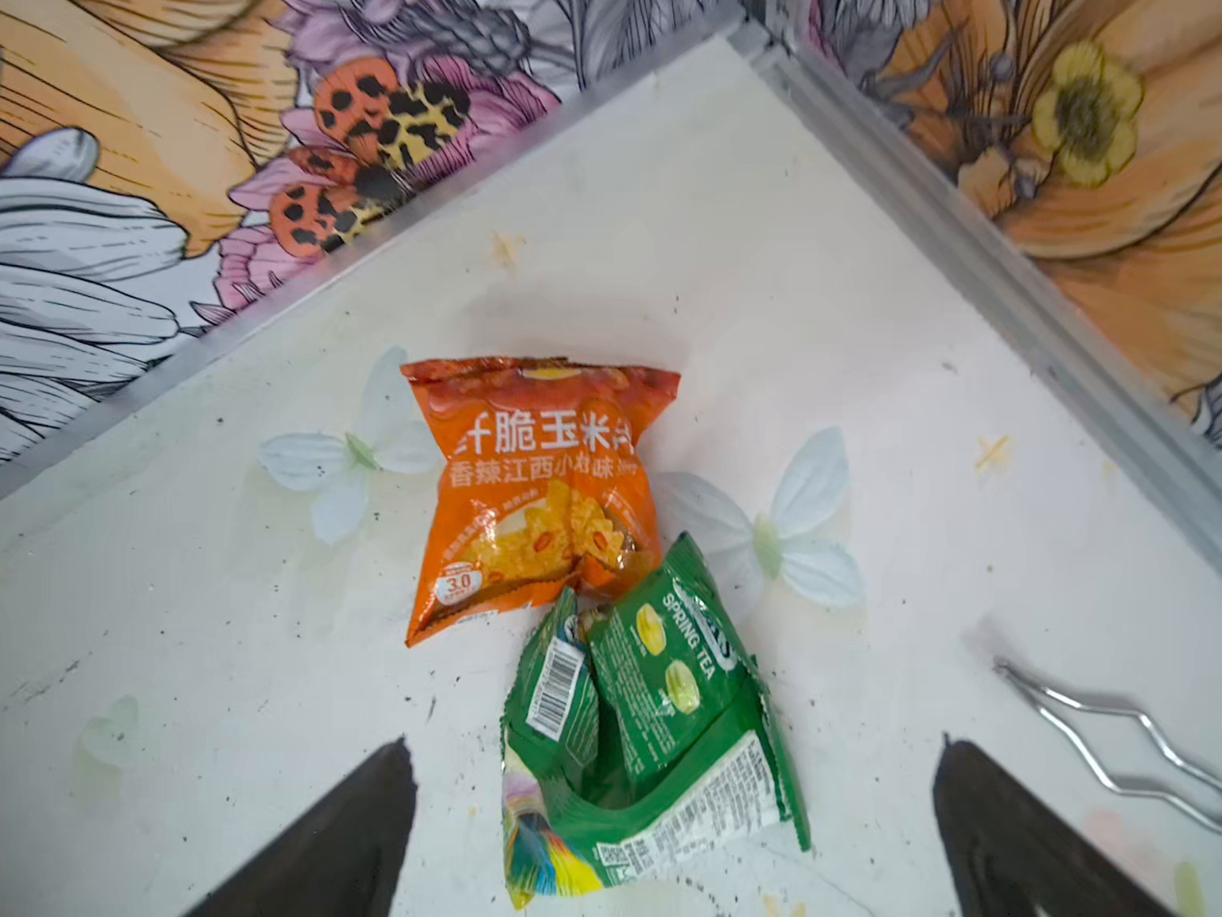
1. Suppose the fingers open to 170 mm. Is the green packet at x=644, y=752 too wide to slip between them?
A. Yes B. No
B.
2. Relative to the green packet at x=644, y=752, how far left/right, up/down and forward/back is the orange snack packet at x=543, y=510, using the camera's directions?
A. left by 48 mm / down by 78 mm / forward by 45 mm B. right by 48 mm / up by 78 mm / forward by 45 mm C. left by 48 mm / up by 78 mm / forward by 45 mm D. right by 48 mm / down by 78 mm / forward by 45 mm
C.
